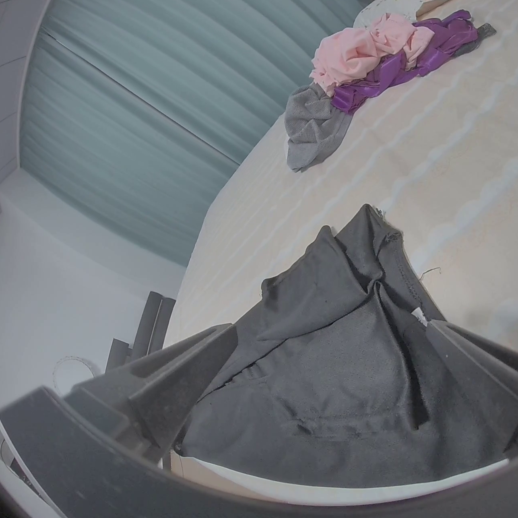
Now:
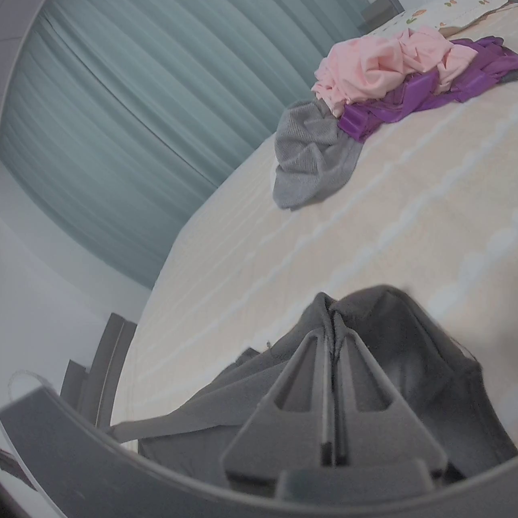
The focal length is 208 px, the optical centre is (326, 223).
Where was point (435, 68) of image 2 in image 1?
[401, 50]
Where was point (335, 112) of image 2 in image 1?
[328, 93]
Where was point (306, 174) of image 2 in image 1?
[309, 143]
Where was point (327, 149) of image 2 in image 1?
[323, 123]
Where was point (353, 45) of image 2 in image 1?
[336, 39]
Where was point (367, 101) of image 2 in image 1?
[352, 81]
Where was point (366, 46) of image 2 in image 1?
[345, 39]
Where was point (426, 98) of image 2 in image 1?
[397, 74]
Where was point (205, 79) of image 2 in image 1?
[216, 66]
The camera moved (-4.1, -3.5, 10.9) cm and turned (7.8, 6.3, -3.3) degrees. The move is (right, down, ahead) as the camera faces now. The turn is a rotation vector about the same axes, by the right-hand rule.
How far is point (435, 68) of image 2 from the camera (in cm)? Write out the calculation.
Same point in image 1: (401, 50)
Lens distortion: too large to triangulate
Estimated depth ≈ 23.9 cm
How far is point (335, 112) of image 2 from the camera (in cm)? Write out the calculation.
Same point in image 1: (328, 93)
Lens distortion: too large to triangulate
Estimated depth ≈ 31.6 cm
